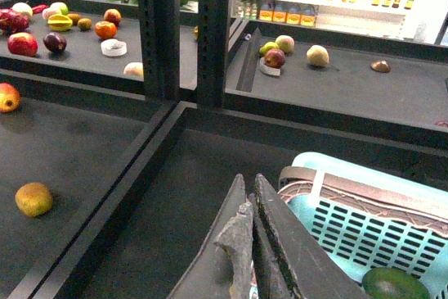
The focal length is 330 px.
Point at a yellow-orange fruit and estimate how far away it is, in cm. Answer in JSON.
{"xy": [33, 199], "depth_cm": 60.5}
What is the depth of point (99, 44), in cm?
139.1
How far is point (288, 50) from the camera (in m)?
1.42
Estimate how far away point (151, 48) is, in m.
0.82
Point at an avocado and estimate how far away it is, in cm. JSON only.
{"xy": [394, 287], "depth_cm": 48.4}
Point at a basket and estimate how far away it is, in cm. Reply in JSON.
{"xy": [386, 242], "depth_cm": 50.5}
